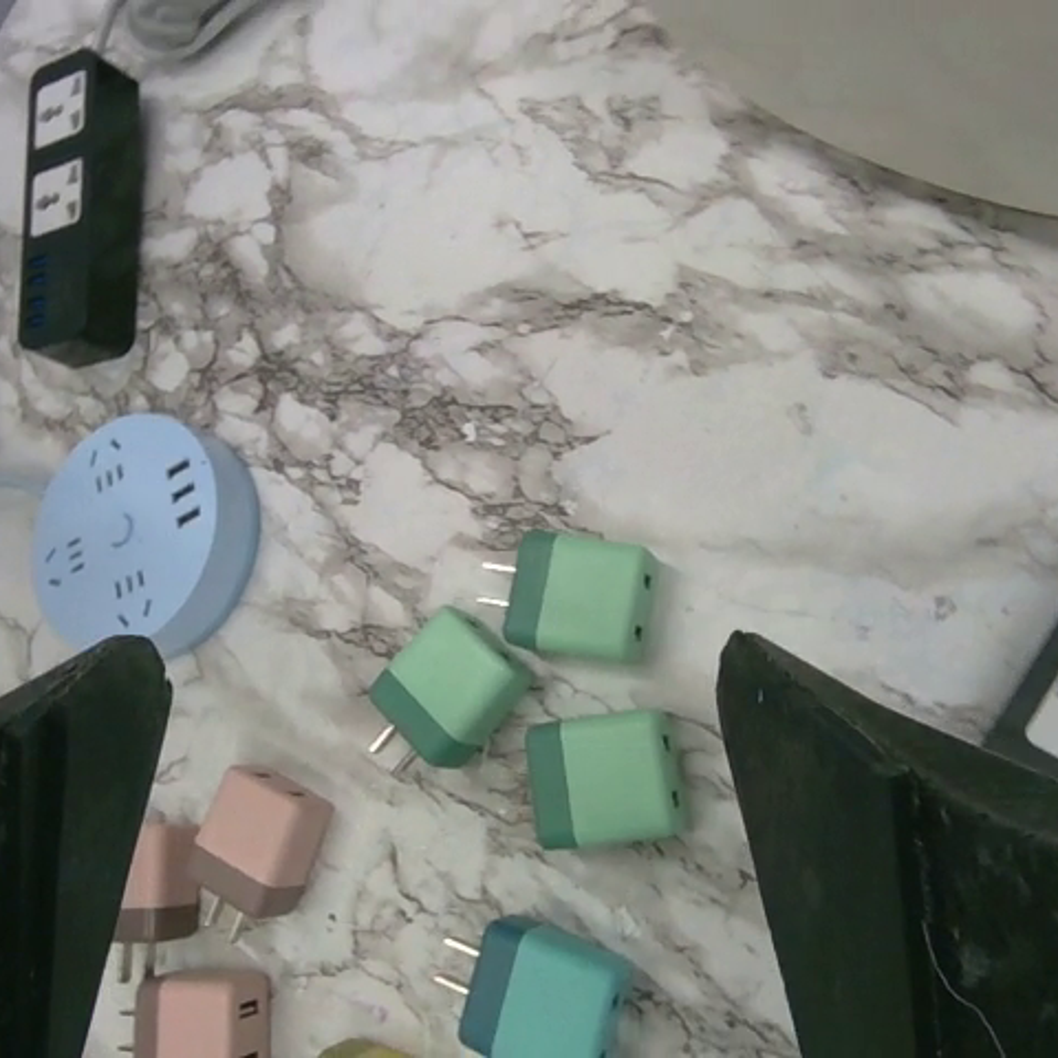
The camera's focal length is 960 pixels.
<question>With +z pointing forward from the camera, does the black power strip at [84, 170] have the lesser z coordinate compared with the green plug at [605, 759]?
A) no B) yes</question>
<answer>A)</answer>
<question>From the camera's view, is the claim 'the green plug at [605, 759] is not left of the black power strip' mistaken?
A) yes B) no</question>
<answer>B)</answer>
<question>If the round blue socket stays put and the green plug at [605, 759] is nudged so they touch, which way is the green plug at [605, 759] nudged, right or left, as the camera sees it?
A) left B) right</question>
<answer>A)</answer>
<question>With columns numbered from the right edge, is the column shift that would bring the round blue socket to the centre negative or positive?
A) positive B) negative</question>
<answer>B)</answer>
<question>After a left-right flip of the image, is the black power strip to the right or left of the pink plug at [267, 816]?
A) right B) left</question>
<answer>A)</answer>
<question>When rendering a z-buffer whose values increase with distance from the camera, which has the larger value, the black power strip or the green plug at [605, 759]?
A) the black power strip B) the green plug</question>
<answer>A)</answer>
